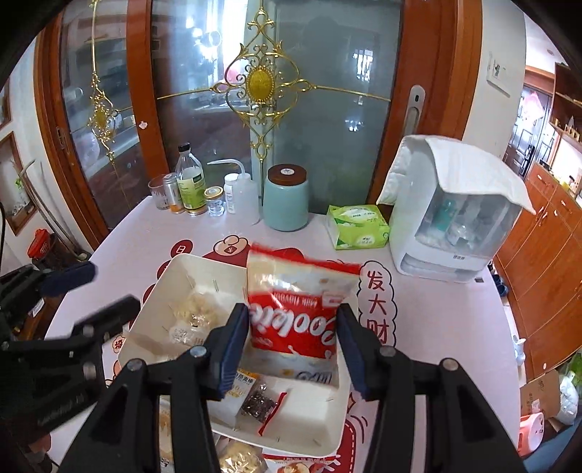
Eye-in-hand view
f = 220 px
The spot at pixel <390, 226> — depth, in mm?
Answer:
Looks like 490 mm.
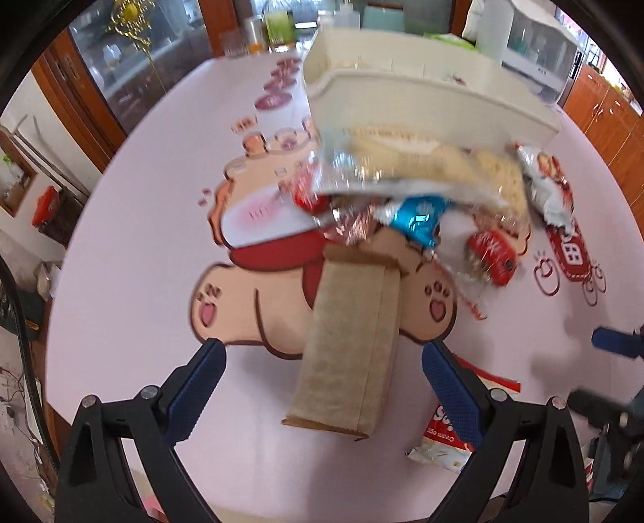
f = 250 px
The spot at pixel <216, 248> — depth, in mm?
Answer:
Looks like 198 mm.
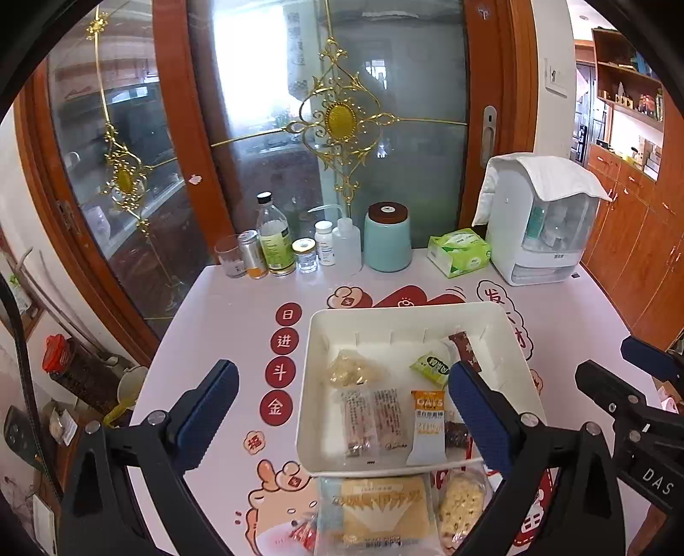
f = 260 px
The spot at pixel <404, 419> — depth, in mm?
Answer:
Looks like 321 mm.
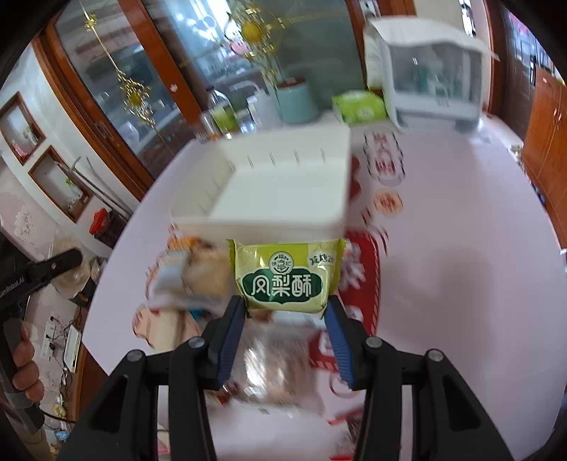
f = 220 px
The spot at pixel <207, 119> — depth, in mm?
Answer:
Looks like 626 mm.
